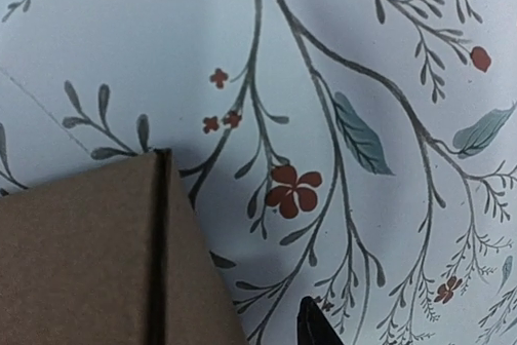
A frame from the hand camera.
**Question:** The cardboard at pixel [81, 277] is staying where it is; to get the flowered table cloth at pixel [350, 58] there, must it go farther from the camera or closer to it?
A) closer
B) farther
**Answer:** A)

**Question:** which way does the flowered table cloth at pixel [350, 58] need to move to get to the cardboard at pixel [81, 277]? left or right?
A) left
B) right
**Answer:** A)

**Question:** Down or up: in the picture, where is the cardboard at pixel [81, 277] compared with the flowered table cloth at pixel [350, 58]?
A) up
B) down
**Answer:** B)

